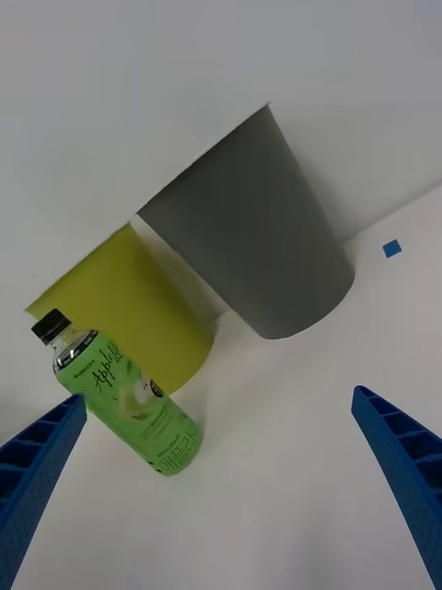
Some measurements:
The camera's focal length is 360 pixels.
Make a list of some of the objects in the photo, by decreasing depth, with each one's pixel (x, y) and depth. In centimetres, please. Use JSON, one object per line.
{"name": "yellow bin", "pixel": [119, 290], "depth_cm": 48.4}
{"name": "small blue cube", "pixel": [392, 248], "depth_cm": 44.9}
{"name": "gray bin", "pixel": [245, 216], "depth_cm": 37.5}
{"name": "green apple juice bottle", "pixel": [87, 363], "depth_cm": 33.3}

